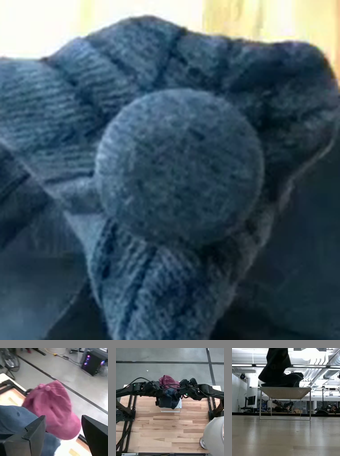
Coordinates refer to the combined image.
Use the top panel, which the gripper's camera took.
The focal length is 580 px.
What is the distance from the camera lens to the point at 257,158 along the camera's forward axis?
0.077 m

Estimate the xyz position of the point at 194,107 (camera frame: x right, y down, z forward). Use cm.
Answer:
(0.3, -0.8, 7.6)

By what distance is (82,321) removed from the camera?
0.262ft

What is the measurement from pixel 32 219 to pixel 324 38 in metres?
0.466

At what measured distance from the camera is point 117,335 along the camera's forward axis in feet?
0.247

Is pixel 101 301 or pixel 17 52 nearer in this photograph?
pixel 101 301

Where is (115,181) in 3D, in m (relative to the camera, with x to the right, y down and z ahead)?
(-0.007, 0.001, 0.072)

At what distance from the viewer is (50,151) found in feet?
0.270

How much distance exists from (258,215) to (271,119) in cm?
1.5

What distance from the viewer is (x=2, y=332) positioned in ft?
0.348

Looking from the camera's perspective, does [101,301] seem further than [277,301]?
No

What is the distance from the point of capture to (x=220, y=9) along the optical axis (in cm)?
55.3

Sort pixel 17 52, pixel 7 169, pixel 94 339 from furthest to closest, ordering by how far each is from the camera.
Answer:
pixel 17 52, pixel 7 169, pixel 94 339

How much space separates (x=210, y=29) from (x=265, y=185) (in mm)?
480

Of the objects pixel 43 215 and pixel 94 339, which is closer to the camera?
pixel 94 339

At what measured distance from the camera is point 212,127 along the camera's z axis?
0.075 meters

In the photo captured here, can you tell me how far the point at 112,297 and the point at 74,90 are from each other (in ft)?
0.099

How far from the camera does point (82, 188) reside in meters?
0.079

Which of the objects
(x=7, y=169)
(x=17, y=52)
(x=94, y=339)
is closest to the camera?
(x=94, y=339)

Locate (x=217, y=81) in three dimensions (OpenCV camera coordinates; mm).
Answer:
(6, -12, 84)

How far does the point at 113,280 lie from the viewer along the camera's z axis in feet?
0.252

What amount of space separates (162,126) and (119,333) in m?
0.028
